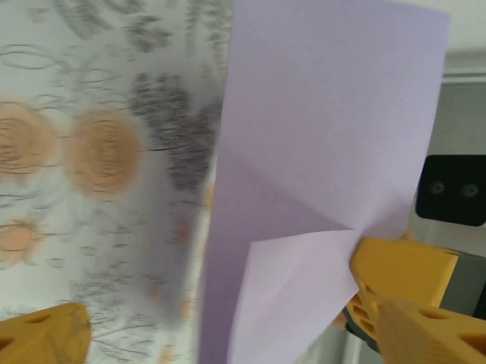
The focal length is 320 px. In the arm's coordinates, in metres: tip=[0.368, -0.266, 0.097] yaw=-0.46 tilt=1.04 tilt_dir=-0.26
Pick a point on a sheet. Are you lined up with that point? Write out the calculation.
Sheet: pixel (229, 353)
Spot straight below the gripper: (56, 252)
Gap right in the image ≈ 0.009 m
Gap up in the image ≈ -0.023 m
Image right, in the arm's axes = (cos(yaw), sin(yaw)) = (cos(-0.46), sin(-0.46)) = (0.896, -0.444)
Image up, in the arm's axes = (-sin(yaw), cos(yaw)) = (0.444, 0.896)
Move = gap right · image right + gap up · image up = 0.009 · (0.896, -0.444) + (-0.023) · (0.444, 0.896) = (-0.002, -0.025) m
New position = tip + move = (0.368, -0.266) + (-0.002, -0.025) = (0.366, -0.291) m
Distance to move = √((-0.002)² + (-0.025)²) = 0.025 m
Lined up (within 0.02 m)? 0.025 ≥ 0.02, so no
